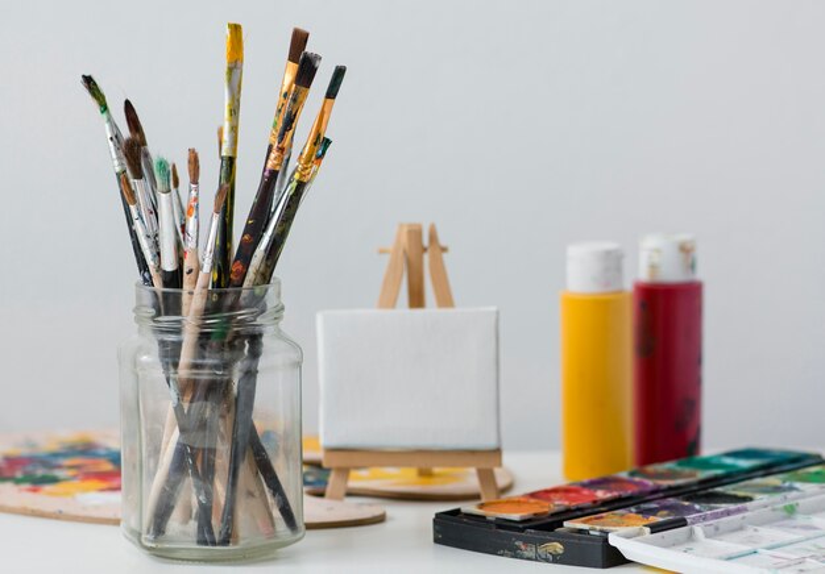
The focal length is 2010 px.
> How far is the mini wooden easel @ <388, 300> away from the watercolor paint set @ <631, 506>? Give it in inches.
7.2 inches
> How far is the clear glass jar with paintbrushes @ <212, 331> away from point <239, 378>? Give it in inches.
1.1 inches
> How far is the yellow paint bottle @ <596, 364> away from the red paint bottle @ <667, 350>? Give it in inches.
2.0 inches
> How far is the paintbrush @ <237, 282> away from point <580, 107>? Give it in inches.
19.0 inches
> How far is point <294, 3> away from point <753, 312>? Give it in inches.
15.6 inches
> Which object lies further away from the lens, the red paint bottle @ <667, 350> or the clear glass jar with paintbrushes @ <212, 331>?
the red paint bottle
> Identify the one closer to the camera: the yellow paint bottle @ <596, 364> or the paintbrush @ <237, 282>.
the paintbrush
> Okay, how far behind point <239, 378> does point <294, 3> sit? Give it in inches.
14.9 inches
